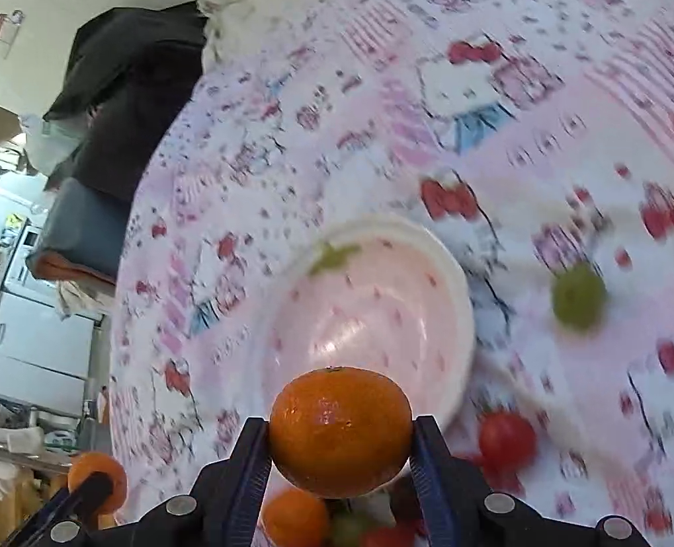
(1) how far behind the red fruit at (x=506, y=438), depth-wise, is the bowl at (x=377, y=315), in millimetres? Leave out the unit.
Solution: 120
(2) I need to know which is nearer the camera, the green fruit at (x=577, y=295) or the point at (x=53, y=475).
Solution: green fruit at (x=577, y=295)
(3) From the camera's viewpoint, is the point at (x=598, y=227) closer in than the point at (x=440, y=90)?
Solution: yes
(4) Let me know the depth of the point at (x=336, y=241). (Unit: millimetres) Leave out the unit.
Solution: 324
(5) In the actual world, the bowl at (x=377, y=315) is how far from the point at (x=585, y=230), in millimetres? Leave out the unit.
Solution: 157
(6) camera distance: the point at (x=368, y=364) less than the point at (x=585, y=230)?
Solution: no
(7) How far is the green fruit at (x=577, y=295) to the point at (x=598, y=227), in millimetres? Leave out the unit.
Solution: 49
(8) Quick one: depth of the point at (x=411, y=337), in millimetres? Leave out the unit.
Solution: 268
